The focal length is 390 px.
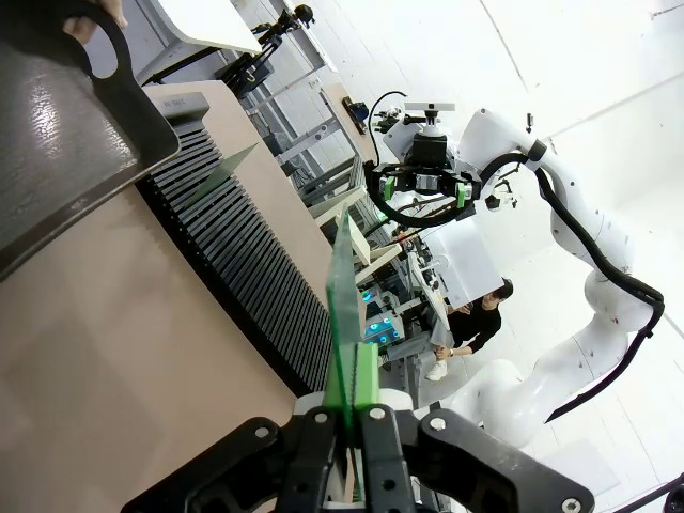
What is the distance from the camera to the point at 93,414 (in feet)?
0.72

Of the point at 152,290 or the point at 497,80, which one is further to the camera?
the point at 497,80

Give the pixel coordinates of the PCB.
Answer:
[344, 305]

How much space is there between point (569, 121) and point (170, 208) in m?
4.47

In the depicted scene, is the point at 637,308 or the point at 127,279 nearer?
the point at 127,279

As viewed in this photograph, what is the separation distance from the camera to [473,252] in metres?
2.45

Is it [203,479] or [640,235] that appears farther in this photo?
[640,235]

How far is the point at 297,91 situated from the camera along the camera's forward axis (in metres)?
3.41

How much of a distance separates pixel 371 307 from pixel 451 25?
8.997 feet

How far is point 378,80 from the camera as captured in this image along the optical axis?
3.40 m

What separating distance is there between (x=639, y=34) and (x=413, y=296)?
4087 millimetres

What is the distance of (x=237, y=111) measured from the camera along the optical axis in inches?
27.55

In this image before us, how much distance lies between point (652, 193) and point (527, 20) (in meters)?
2.73

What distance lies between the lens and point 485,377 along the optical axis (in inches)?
30.81

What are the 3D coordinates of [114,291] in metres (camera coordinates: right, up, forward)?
(-0.192, -0.024, 0.289)

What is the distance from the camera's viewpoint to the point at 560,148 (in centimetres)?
378.1

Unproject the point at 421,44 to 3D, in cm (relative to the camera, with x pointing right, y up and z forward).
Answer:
(75.5, 206.1, 321.4)

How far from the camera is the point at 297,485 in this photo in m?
0.08
